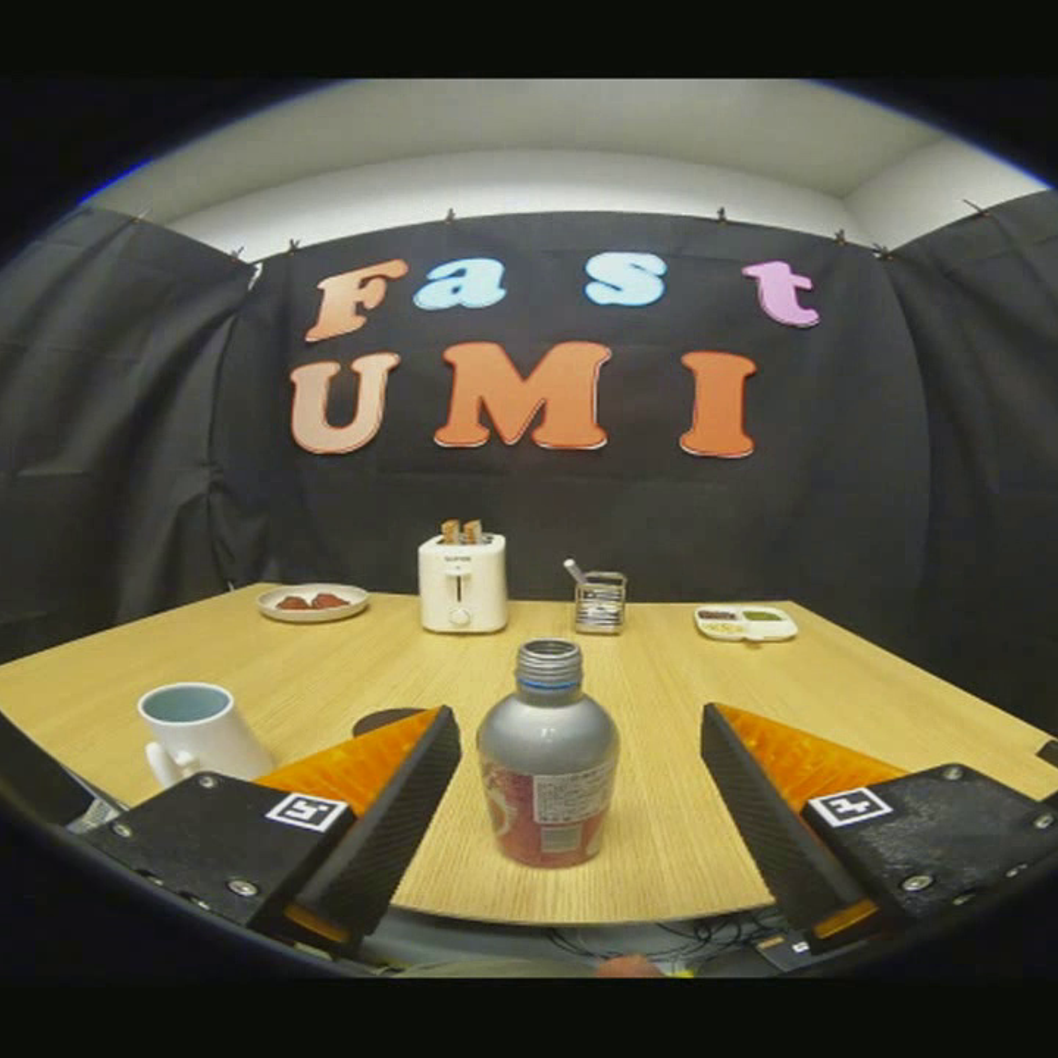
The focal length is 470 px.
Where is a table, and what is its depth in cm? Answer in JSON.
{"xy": [670, 691], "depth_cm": 52.1}
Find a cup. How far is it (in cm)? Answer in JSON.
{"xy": [197, 731], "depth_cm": 20.2}
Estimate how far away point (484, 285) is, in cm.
94.4
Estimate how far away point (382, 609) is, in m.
0.872
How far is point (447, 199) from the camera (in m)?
0.944
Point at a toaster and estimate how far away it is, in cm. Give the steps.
Position in the image: (463, 582)
Edge pixels: (419, 586), (505, 581)
Apparent span = √((505 - 419)² + (586 - 581)²) = 86 px
Actual span ≈ 13.9 cm
Depth = focal length × actual span / apparent span = 470 × 13.9 / 86 = 76.0 cm
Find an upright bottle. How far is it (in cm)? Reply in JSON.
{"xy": [547, 756], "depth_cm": 19.9}
